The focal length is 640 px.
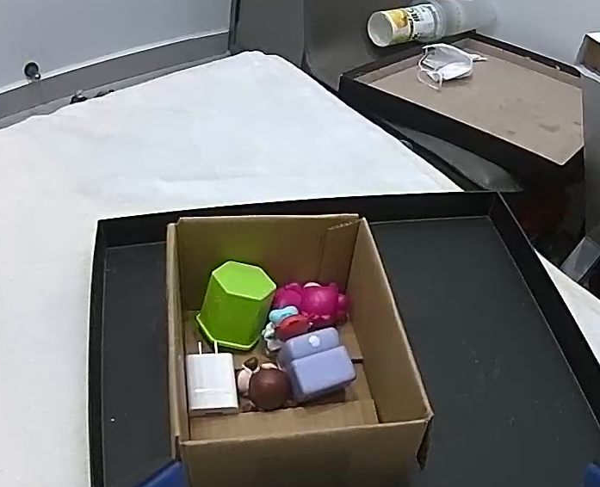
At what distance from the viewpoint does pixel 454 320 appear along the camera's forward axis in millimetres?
590

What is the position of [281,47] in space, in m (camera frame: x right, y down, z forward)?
(-0.063, -0.569, 1.811)

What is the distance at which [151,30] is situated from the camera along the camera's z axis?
6.114 ft

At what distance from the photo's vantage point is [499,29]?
4.018 feet

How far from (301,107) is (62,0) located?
1.14 metres

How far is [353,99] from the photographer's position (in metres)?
0.94

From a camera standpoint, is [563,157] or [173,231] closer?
[173,231]

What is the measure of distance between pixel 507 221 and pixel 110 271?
416 mm

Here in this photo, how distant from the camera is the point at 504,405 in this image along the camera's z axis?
20.47 inches

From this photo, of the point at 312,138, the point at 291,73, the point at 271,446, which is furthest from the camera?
the point at 291,73

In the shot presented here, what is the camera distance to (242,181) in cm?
73.3

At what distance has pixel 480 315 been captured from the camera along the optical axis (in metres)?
0.60

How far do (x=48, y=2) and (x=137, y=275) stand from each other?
1.35 metres

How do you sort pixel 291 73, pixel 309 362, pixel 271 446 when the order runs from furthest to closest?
pixel 291 73 > pixel 309 362 > pixel 271 446

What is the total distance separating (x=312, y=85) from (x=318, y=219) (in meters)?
0.44

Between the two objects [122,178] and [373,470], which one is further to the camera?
[122,178]

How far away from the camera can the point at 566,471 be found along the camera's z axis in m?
0.47

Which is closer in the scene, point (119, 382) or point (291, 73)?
point (119, 382)

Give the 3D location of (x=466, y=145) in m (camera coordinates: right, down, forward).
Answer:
(0.224, -0.136, 0.852)

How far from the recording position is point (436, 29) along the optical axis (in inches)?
43.74

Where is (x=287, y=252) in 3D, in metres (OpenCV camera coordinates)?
(-0.011, 0.007, 0.541)

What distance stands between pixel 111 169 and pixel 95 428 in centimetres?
36.3

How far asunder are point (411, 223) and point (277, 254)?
204 millimetres
